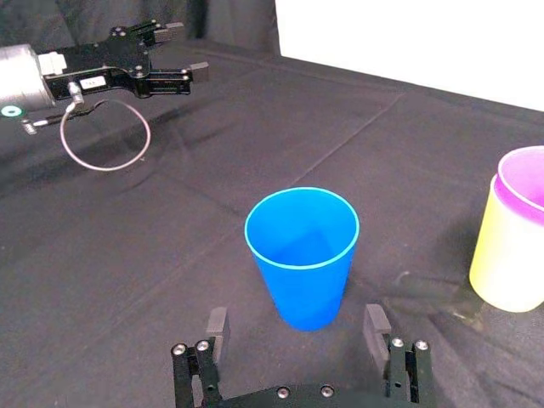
Please tell me the depth of the spot at pixel [87, 117] as seen from the camera.
=> approx. 529 mm
Which is farther from the spot the photo was taken from, the spot at pixel [323, 15] or the spot at pixel [311, 233]?
=> the spot at pixel [323, 15]
what is distance of the spot at pixel [81, 234] to the camera
=> approx. 328 mm
depth from camera for the spot at pixel [214, 68]
=> approx. 629 mm
Camera distance of the spot at pixel [31, 154]?
=> approx. 462 mm
Tell me the distance between the camera and the spot at pixel [263, 365].
=> approx. 215 mm
Can you estimate how far the spot at pixel [81, 234] is from the spot at pixel [31, 154]?
=> approx. 224 mm
